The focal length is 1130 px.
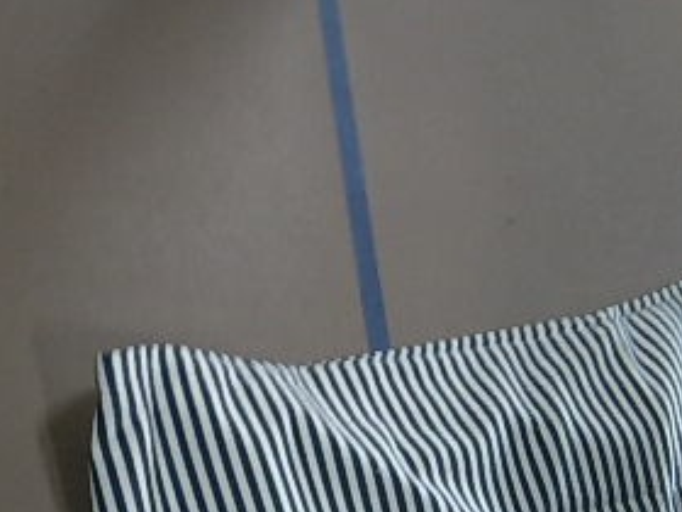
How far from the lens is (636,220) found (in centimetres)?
53.8

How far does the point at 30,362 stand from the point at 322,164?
152mm

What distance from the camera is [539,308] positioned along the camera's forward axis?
19.35 inches

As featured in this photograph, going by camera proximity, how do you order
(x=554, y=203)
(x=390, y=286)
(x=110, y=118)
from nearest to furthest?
(x=110, y=118), (x=390, y=286), (x=554, y=203)

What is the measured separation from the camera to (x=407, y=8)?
52.5 cm

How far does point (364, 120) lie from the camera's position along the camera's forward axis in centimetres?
48.8

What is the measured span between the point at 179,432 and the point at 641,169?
0.28 meters

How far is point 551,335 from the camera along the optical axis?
0.48 meters

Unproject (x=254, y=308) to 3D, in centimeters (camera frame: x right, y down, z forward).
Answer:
(-3.3, 2.0, 42.8)

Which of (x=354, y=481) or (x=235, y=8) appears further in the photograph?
(x=235, y=8)

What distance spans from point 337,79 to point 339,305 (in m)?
0.10

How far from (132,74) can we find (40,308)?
0.11 m

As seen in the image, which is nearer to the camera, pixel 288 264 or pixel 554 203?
pixel 288 264

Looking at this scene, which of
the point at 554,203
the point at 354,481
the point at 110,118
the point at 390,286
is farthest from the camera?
the point at 554,203

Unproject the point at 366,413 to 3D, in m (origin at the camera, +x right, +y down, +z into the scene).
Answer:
(0.010, 0.059, 0.428)

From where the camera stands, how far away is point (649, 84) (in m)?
0.58

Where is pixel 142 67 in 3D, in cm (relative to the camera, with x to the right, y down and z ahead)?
(-7.8, -7.5, 44.7)

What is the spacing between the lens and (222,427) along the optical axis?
39.1 centimetres

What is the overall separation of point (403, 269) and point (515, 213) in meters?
0.07

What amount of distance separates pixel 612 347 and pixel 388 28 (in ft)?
0.56

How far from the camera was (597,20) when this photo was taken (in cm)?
57.9

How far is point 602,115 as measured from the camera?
55.5 centimetres

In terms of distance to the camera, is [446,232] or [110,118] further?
[446,232]
